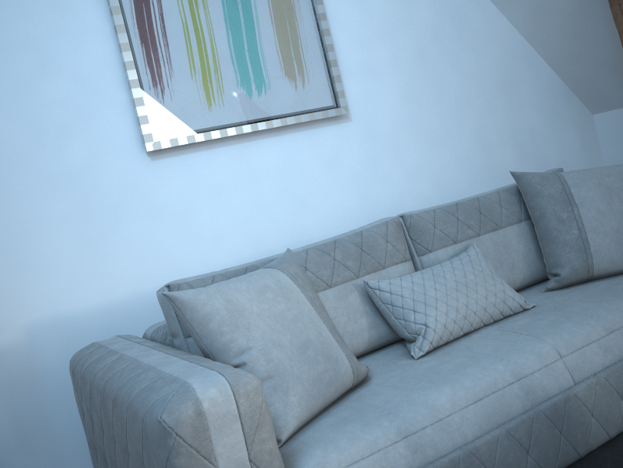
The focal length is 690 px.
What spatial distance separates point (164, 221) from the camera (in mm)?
2747

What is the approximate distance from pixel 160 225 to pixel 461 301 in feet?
3.99

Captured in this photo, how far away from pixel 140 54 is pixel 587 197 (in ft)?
6.03

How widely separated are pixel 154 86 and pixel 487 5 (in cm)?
195

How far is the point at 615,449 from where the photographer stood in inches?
79.3

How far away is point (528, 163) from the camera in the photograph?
3747 mm

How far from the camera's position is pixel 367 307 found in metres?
2.36

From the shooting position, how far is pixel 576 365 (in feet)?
6.77

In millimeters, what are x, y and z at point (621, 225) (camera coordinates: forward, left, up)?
(2596, -1187, 34)

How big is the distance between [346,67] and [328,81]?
151 mm

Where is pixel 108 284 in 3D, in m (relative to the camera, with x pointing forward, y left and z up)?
(2.63, 0.77, -0.19)

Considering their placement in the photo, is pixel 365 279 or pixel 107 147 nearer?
pixel 365 279

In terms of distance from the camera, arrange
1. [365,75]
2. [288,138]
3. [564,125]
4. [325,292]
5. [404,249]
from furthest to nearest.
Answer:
[564,125], [365,75], [288,138], [404,249], [325,292]

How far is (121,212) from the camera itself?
267 cm

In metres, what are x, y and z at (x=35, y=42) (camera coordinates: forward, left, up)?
(2.54, 1.02, 0.71)

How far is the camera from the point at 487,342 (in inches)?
85.6

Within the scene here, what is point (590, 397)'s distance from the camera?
6.64 feet

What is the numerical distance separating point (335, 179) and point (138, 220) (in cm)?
92

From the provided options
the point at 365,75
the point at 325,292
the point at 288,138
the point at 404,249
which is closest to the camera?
the point at 325,292

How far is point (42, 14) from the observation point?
8.38ft

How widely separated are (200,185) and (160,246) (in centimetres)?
30

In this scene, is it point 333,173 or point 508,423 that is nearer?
point 508,423

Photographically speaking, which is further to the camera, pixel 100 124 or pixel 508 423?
pixel 100 124
